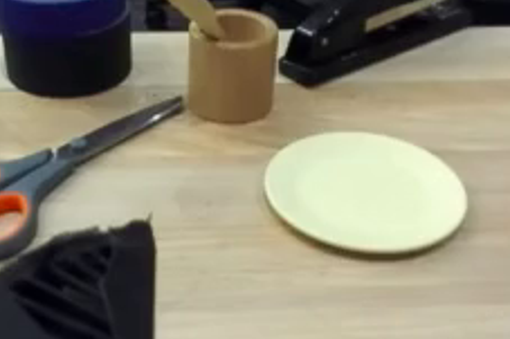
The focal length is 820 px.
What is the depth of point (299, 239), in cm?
45.4
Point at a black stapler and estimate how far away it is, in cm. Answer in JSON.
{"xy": [398, 12], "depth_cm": 62.1}
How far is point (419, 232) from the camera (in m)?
0.449
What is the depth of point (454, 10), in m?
0.659
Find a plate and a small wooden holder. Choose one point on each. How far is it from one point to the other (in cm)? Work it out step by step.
Plate: at (365, 191), depth ≈ 48.3 cm
Small wooden holder: at (234, 61), depth ≈ 52.1 cm
Offset in the image plane ≈ 11.0 cm
Depth offset = 52.1 − 48.3 = 3.8 cm
Straight-line distance = √(offset in the image plane² + depth offset²) = √(11.0² + 3.8²) = 11.6 cm
